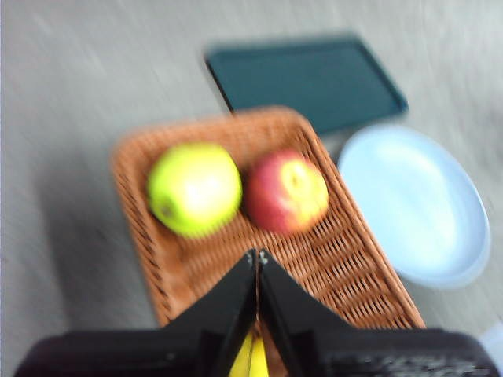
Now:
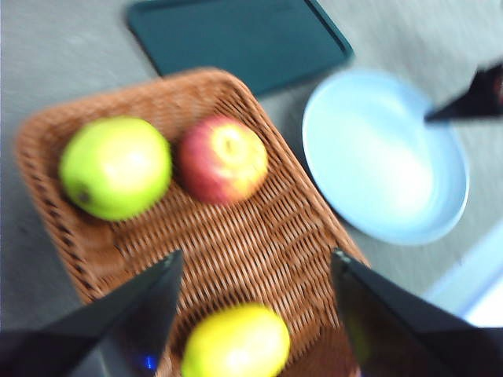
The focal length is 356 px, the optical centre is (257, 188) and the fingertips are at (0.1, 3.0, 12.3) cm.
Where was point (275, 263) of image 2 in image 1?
[322, 297]
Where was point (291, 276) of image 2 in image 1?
[336, 311]
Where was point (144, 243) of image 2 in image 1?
[206, 261]
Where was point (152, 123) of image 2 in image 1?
[228, 153]
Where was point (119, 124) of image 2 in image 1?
[200, 150]
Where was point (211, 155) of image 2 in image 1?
[280, 186]
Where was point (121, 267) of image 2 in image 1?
[186, 281]
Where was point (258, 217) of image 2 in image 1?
[310, 250]
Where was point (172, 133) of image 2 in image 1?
[242, 163]
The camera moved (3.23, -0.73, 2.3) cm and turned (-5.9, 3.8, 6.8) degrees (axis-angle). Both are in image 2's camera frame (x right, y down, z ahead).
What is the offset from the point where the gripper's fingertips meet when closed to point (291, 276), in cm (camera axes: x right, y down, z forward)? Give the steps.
Match in image 1: (336, 311)
Lens distortion: small
Without the rotation = (336, 311) rotated by (5.9, -3.8, -6.8) degrees = (321, 262)
Parallax in x = 321 − 291 = 30 px
Pixels from centre = 321 − 257 = 64 px
Depth = (focal length × move right − pixels from centre × move ahead) / parallax = (356 × 3.23 − 64 × 2.3) / 30 = (1149.88 − 147.2) / 30 = 1002.68 / 30 = 33.4 cm
Right of the camera ≈ 3.1 cm
Down from the camera ≈ 8.1 cm
Offset = (right, down, depth) − fingertips = (3.1, 8.1, 33.4) − (0.1, 3.0, 12.3) = (3.0, 5.1, 21.1) cm
Would closing now pinch that exact spot? no
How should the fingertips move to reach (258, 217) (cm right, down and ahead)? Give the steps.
Match in image 1: (310, 250)
Lens distortion: small
Without the rotation = (310, 250) rotated by (5.9, -3.8, -6.8) degrees = (290, 207)
Parallax in x = 290 − 258 = 32 px
Pixels from centre = 290 − 257 = 33 px
Depth = (focal length × move right − pixels from centre × move ahead) / parallax = (356 × 3.23 − 33 × 2.3) / 32 = (1149.88 − 75.9) / 32 = 1073.98 / 32 = 33.6 cm
Right of the camera = (x − centre x) × depth / focal length = (258 − 257) × 33.6 / 356 = 0.1 cm
Down from the camera = (y − centre y) × depth / focal length = (217 − 188) × 33.6 / 356 = 2.7 cm
Offset = (right, down, depth) − fingertips = (0.1, 2.7, 33.6) − (0.1, 3.0, 12.3) = (0.0, -0.3, 21.3) cm
Would closing now pinch that exact spot? no
